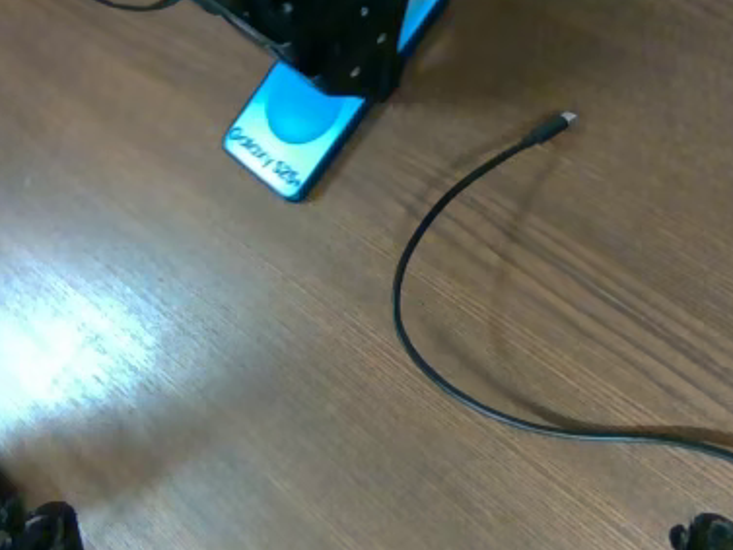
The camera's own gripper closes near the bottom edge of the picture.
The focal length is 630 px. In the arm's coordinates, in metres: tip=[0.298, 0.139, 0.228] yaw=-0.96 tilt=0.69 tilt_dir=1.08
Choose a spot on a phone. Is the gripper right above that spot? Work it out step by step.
Phone: pixel (290, 129)
Spot straight below the gripper: (557, 460)
Gap right in the picture ≈ -0.153 m
Gap up in the picture ≈ 0.197 m
Picture right, in the arm's axes = (cos(yaw), sin(yaw)) = (cos(-0.96), sin(-0.96)) = (0.574, -0.819)
Picture up, in the arm's axes = (-sin(yaw), cos(yaw)) = (0.819, 0.574)
Move = gap right × picture right + gap up × picture up = -0.153 × (0.574, -0.819) + 0.197 × (0.819, 0.574) = (0.074, 0.238) m
Target = tip + move = (0.298, 0.139) + (0.074, 0.238) = (0.372, 0.377) m
Length of the move = √(0.074² + 0.238²) = 0.249 m
Lined up (within 0.02 m)? 0.249 ≥ 0.02, so no
